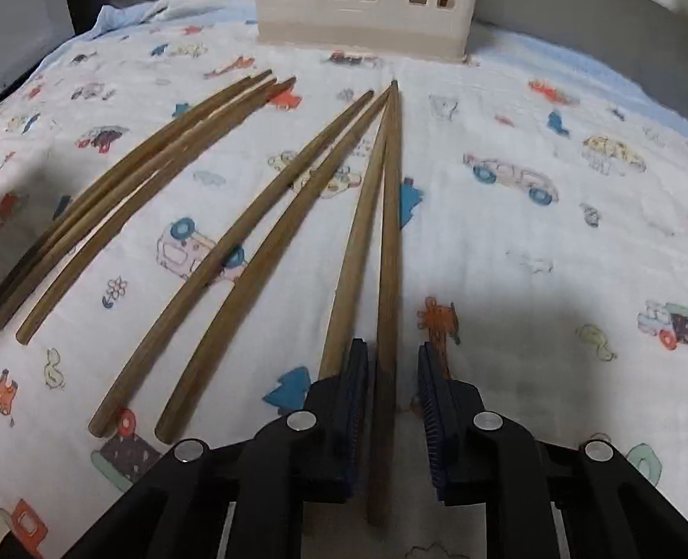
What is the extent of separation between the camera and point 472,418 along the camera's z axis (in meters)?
0.080

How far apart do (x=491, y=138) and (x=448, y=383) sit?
0.166m

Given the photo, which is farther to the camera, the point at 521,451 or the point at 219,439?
the point at 219,439

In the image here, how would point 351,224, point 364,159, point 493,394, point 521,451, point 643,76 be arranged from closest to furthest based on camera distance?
point 521,451
point 493,394
point 351,224
point 364,159
point 643,76

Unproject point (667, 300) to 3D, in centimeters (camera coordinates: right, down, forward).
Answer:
(16.4, 1.4, 13.5)

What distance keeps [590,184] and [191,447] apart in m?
0.230

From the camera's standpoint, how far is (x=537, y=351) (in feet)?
0.416

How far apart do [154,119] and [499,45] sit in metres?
0.319

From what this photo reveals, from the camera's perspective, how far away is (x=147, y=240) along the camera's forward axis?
0.160 meters

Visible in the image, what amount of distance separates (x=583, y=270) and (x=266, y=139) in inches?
7.17

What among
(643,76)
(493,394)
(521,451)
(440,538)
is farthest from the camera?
(643,76)

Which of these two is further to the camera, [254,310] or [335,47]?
[335,47]

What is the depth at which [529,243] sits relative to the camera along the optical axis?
0.510ft

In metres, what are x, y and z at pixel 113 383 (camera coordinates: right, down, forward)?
(-0.093, 0.042, 0.122)

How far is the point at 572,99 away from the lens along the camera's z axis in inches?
9.44

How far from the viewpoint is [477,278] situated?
0.146 meters

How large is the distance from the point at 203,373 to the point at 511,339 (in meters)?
0.116

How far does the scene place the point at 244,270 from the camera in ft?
0.480

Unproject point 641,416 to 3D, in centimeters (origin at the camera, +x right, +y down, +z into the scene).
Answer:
(11.9, 5.9, 10.6)

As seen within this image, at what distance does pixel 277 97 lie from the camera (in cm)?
22.4

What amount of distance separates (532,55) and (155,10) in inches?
19.04

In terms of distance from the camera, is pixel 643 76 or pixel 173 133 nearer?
pixel 173 133

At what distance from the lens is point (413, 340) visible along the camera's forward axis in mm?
132
